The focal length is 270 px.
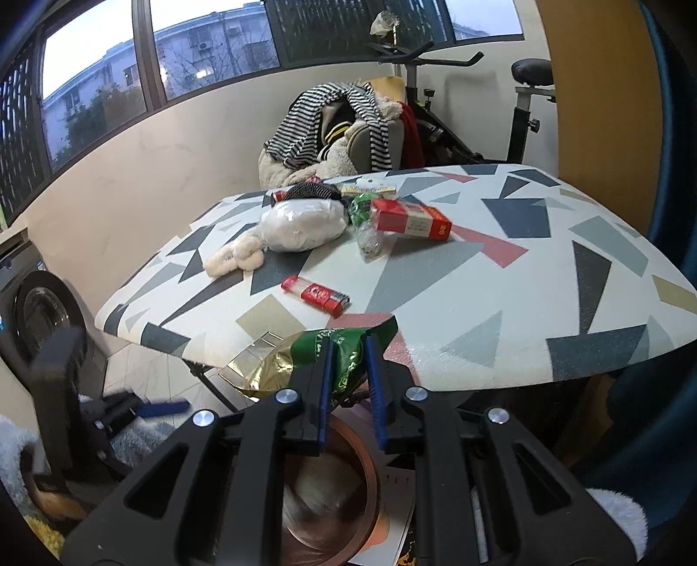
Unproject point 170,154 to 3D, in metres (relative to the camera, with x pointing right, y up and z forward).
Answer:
(-0.817, 0.568, 0.925)

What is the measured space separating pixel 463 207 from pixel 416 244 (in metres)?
0.13

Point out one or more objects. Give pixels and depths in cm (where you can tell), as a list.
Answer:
- exercise bike [523, 109]: 66.7 cm
- small red packet [316, 296]: 25.1 cm
- bin [368, 475]: 23.7 cm
- washing machine [31, 314]
- full white bag [301, 224]: 30.6 cm
- patterned table [479, 305]: 20.5 cm

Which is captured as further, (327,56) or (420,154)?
(327,56)

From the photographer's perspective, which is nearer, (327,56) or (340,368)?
(340,368)

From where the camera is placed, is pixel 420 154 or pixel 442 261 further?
pixel 420 154

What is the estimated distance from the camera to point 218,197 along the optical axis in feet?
3.76

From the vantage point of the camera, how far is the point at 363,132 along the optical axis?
2.505ft

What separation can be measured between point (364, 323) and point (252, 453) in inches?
6.88

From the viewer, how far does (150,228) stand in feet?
3.31

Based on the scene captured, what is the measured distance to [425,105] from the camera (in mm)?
1035

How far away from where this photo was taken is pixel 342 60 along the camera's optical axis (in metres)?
1.24

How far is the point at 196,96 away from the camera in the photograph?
88.7 cm

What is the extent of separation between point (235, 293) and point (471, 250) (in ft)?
0.92

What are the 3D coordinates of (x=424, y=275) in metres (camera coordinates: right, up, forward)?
(0.073, 0.004, 0.256)

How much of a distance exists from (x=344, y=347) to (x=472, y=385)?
3.94 inches

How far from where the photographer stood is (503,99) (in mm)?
894

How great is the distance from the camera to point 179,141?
3.036 feet
